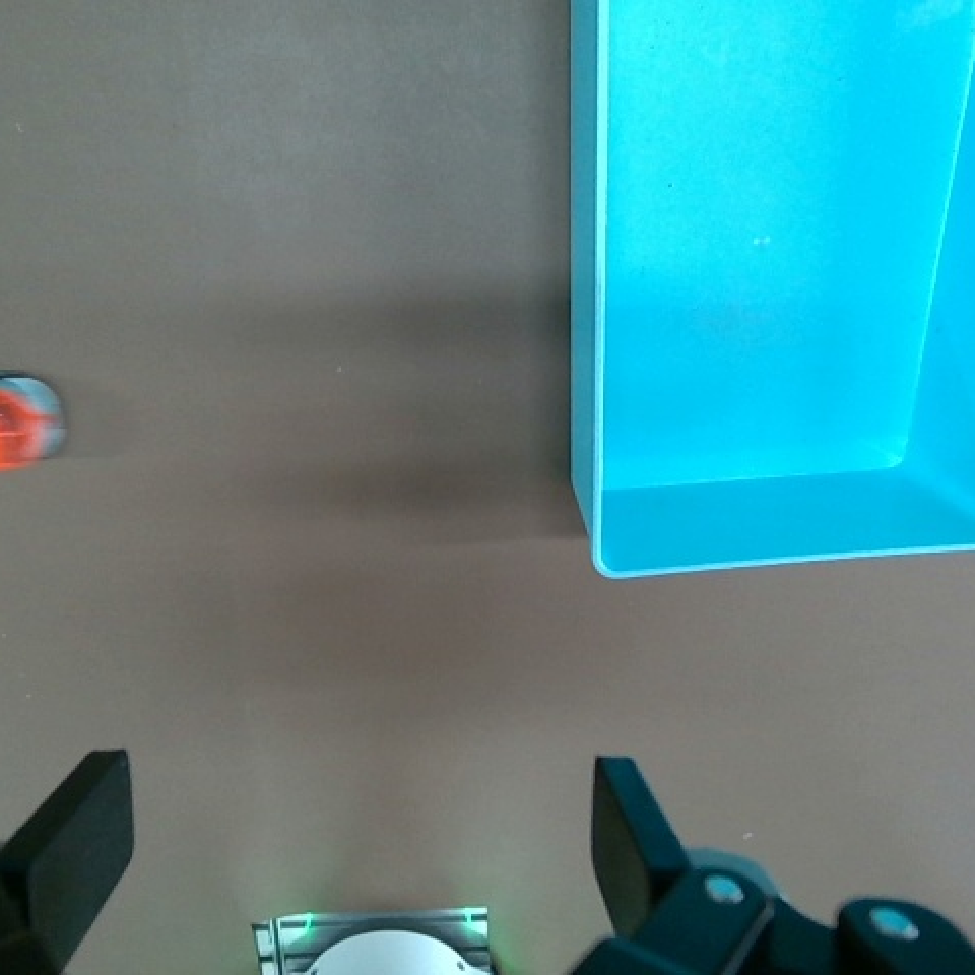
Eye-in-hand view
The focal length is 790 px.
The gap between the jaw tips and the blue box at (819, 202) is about 0.439 meters.
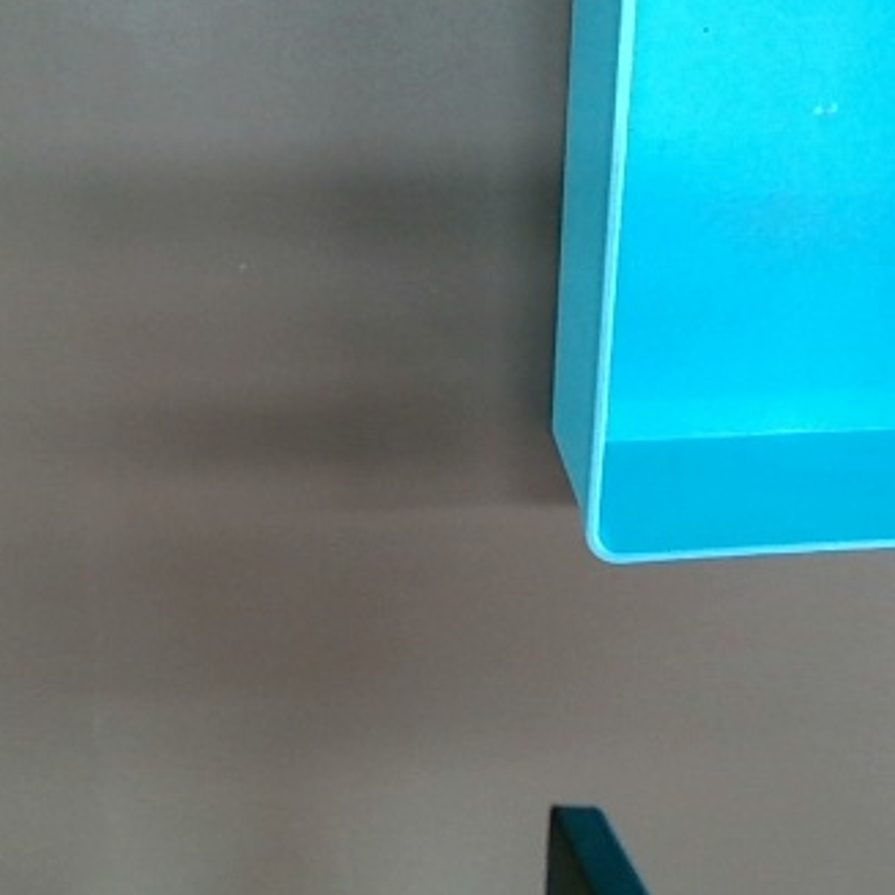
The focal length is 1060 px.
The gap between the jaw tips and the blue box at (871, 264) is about 0.437 meters.
